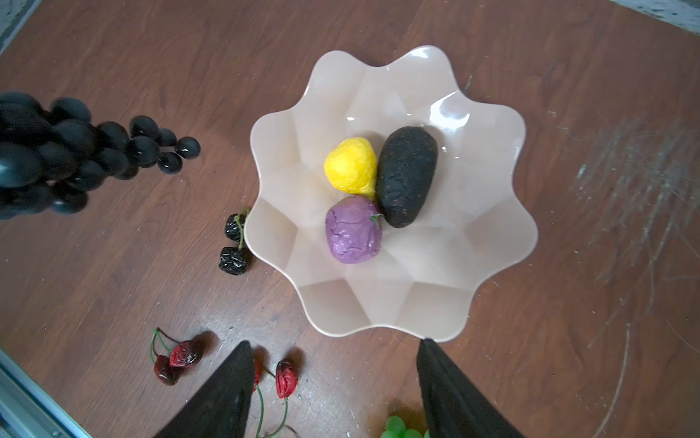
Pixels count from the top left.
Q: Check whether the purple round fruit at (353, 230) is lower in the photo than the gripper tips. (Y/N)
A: N
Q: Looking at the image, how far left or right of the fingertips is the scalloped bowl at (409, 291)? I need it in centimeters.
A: right 6.9 centimeters
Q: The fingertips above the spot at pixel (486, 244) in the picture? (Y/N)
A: N
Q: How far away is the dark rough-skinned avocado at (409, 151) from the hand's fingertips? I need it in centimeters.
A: approximately 17.4 centimeters
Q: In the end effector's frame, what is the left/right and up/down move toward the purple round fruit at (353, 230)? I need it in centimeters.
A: right 1.7 centimeters, then down 2.1 centimeters
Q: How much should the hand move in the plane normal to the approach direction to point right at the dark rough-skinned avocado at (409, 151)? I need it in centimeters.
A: right 6.7 centimeters, then up 3.5 centimeters
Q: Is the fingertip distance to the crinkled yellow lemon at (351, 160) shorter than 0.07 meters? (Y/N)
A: N
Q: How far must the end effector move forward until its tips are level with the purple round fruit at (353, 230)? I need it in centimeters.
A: approximately 12.4 centimeters
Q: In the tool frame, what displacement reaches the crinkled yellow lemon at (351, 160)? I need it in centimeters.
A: right 1.6 centimeters, then up 2.5 centimeters, then forward 16.4 centimeters
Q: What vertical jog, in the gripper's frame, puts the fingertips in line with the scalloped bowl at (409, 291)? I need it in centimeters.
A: down 7.4 centimeters
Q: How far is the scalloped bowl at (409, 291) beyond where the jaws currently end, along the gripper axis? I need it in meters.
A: approximately 0.110 meters
